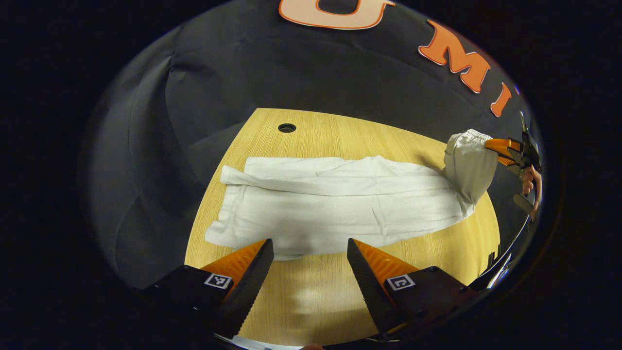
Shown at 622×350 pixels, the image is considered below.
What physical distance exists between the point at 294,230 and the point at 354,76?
0.53m

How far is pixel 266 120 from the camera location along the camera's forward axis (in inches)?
19.37

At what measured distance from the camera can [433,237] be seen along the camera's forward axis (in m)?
0.26

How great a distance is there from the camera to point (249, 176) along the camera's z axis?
0.29m

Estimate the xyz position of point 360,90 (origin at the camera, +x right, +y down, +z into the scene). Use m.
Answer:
(0.174, -0.351, 0.444)

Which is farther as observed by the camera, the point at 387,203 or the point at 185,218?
the point at 185,218

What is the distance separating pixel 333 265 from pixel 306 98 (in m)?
0.56

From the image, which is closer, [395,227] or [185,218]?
[395,227]

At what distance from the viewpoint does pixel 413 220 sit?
0.926 ft

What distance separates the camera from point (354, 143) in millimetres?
455

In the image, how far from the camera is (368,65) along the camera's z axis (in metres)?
0.34

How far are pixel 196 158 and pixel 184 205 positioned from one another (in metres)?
0.22

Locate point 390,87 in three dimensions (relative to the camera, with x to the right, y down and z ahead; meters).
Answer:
(0.282, -0.366, 0.410)

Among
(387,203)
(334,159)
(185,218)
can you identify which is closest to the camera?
(387,203)

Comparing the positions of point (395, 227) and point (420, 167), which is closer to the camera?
point (395, 227)

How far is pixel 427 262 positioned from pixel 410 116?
0.62 metres

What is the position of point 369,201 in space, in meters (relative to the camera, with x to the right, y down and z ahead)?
(0.121, 0.053, 0.305)

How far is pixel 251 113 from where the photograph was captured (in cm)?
52.9

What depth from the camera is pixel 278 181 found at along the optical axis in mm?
305

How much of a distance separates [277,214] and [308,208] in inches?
2.22

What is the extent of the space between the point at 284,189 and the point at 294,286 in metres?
0.20

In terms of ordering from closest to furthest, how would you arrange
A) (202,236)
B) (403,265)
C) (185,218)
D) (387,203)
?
(403,265) < (202,236) < (387,203) < (185,218)

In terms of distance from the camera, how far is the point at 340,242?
239 millimetres
